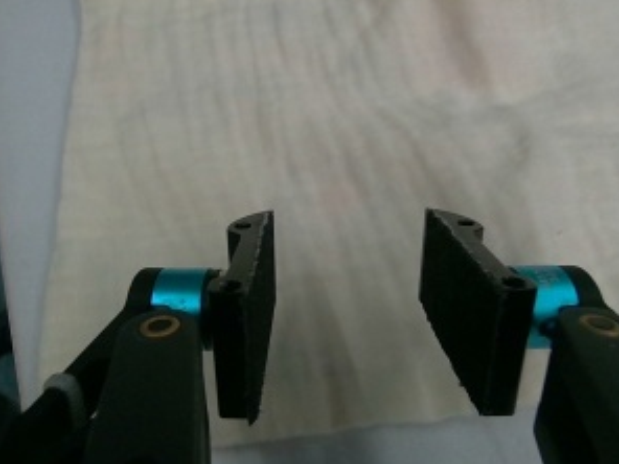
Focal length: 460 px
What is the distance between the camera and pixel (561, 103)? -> 14.2 cm.
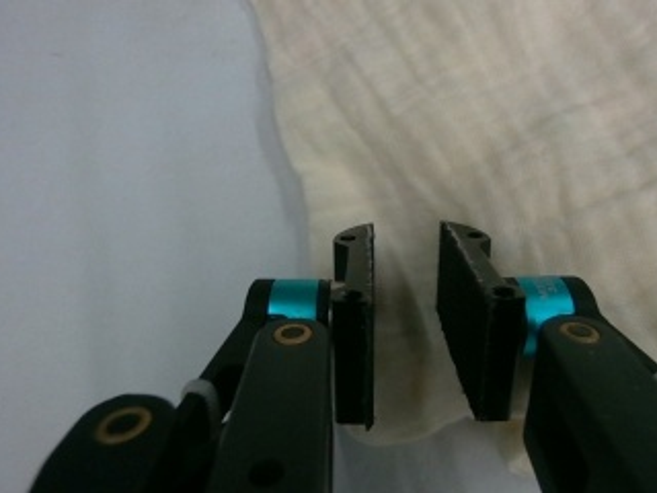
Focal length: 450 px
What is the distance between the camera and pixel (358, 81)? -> 13.4 cm.
